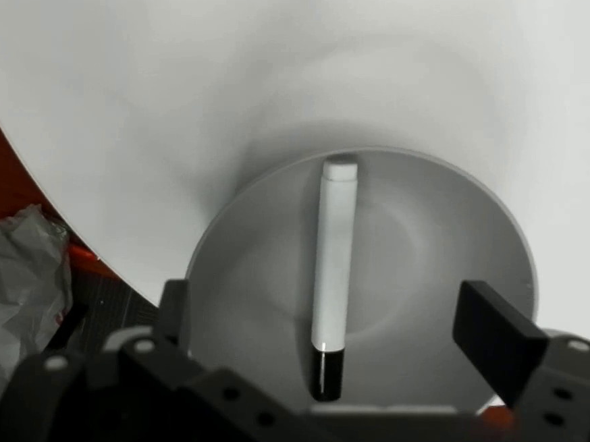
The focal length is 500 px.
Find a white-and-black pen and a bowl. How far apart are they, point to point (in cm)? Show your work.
White-and-black pen: at (333, 268), depth ≈ 25.8 cm
Bowl: at (406, 282), depth ≈ 29.7 cm
Offset in the image plane ≈ 5.3 cm
Depth offset = 29.7 - 25.8 = 3.9 cm
Straight-line distance = √(offset in the image plane² + depth offset²) = √(5.3² + 3.9²) = 6.6 cm
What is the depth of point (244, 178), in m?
0.29
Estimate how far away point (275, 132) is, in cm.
27.8
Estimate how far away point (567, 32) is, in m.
0.26
